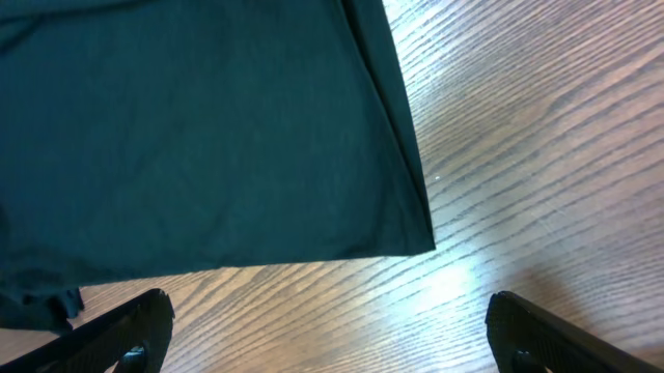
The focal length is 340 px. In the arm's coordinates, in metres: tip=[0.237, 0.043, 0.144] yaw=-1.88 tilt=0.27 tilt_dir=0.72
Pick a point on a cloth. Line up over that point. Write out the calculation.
Cloth: at (209, 144)
Going straight down, the gripper lands at: (379, 172)
Gap right in the picture ≈ -0.136 m
Gap up in the picture ≈ 0.014 m
Picture right, in the arm's axes = (cos(yaw), sin(yaw)) = (cos(-1.88), sin(-1.88)) = (-0.304, -0.953)
Picture up, in the arm's axes = (-sin(yaw), cos(yaw)) = (0.953, -0.304)
Move = gap right · picture right + gap up · picture up = -0.136 · (-0.304, -0.953) + 0.014 · (0.953, -0.304) = (0.055, 0.125) m
Goal = tip + move = (0.237, 0.043) + (0.055, 0.125) = (0.292, 0.168) m
Distance to move = √(0.055² + 0.125²) = 0.137 m
Lined up to begin with (within 0.02 m)? 0.137 ≥ 0.02, so no
